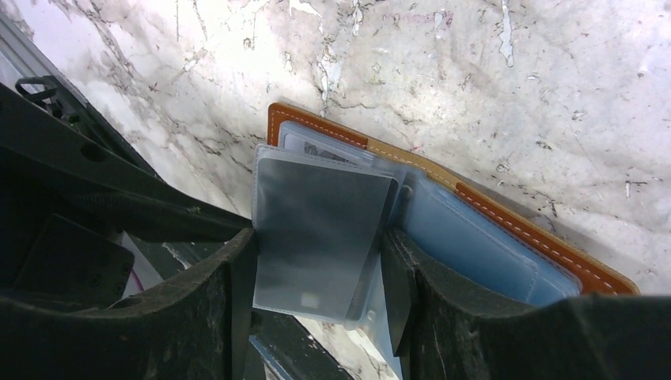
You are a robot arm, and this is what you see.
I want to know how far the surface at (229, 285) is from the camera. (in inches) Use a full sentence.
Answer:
The surface at (229, 285) is at a depth of 3.7 inches.
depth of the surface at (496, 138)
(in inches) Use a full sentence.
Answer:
The distance from the camera to the surface at (496, 138) is 4.6 inches.
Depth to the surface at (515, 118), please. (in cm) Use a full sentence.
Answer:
The estimated depth of the surface at (515, 118) from the camera is 11.0 centimeters.
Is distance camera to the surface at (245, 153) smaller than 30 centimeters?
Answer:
Yes
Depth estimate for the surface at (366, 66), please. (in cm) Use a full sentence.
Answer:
Seen from the camera, the surface at (366, 66) lies at a depth of 13.7 centimeters.
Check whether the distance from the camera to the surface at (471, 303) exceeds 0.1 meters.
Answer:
No
